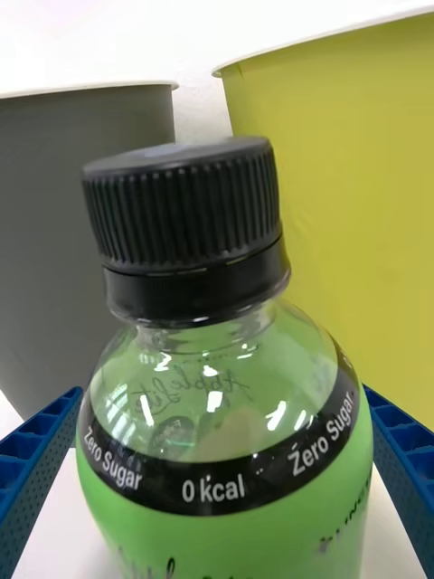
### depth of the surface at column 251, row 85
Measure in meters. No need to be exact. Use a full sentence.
The surface at column 251, row 85 appears at a camera distance of 0.15 meters.

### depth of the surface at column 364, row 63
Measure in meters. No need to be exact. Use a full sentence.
The surface at column 364, row 63 appears at a camera distance of 0.11 meters.

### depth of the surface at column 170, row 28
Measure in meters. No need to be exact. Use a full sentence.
The surface at column 170, row 28 appears at a camera distance of 0.27 meters.

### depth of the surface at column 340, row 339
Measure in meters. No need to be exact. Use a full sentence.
The surface at column 340, row 339 appears at a camera distance of 0.19 meters.

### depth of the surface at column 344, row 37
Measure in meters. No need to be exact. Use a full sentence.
The surface at column 344, row 37 appears at a camera distance of 0.11 meters.

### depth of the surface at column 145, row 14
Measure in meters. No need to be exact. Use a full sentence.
The surface at column 145, row 14 appears at a camera distance of 0.27 meters.

